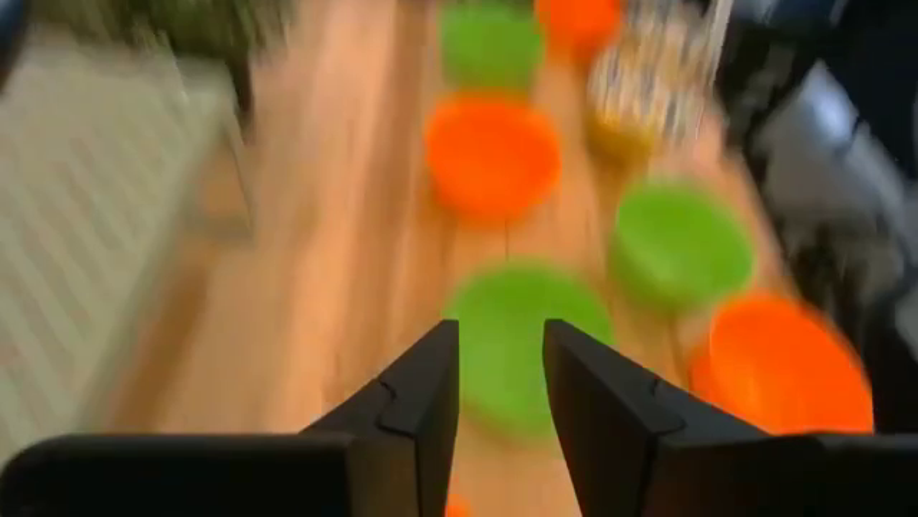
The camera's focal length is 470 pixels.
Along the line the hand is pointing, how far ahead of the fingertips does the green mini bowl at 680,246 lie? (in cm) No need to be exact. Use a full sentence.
The gripper's remaining advance to be level with the green mini bowl at 680,246 is 31 centimeters.
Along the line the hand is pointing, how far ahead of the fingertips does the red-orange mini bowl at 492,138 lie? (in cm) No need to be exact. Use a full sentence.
The gripper's remaining advance to be level with the red-orange mini bowl at 492,138 is 36 centimeters.
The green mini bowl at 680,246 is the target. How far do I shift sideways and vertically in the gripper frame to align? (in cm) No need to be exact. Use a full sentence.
To line the gripper up with the green mini bowl at 680,246 in its own frame, it should move 19 centimeters right and 7 centimeters down.
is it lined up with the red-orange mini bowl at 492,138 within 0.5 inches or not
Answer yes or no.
No
